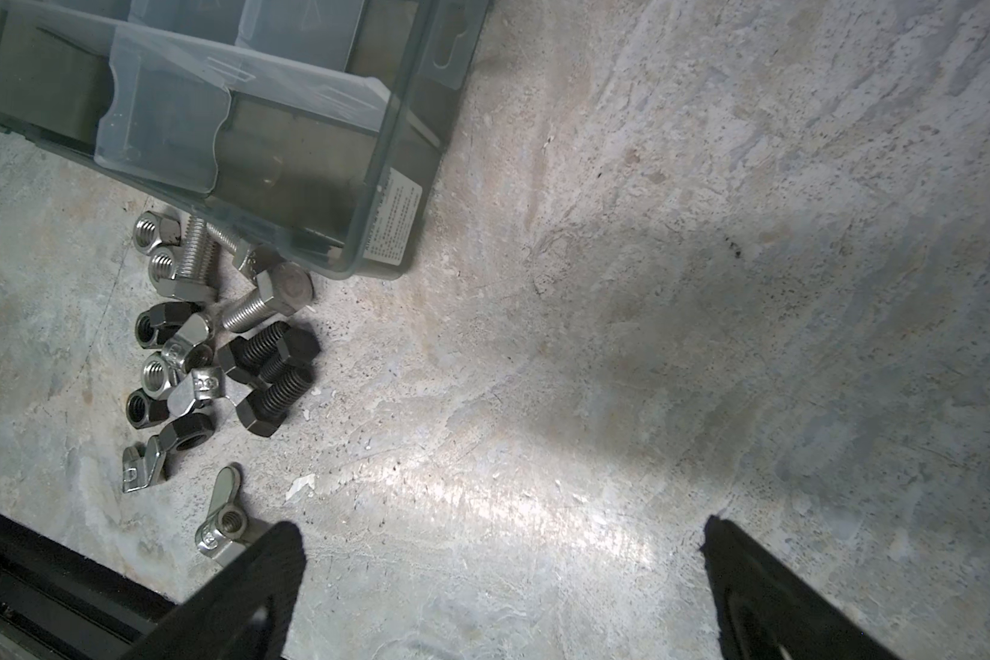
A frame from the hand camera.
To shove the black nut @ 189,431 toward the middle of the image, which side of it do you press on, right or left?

left

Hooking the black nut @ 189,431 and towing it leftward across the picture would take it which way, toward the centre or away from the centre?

away from the centre

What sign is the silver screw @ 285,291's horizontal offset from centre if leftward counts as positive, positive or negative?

positive

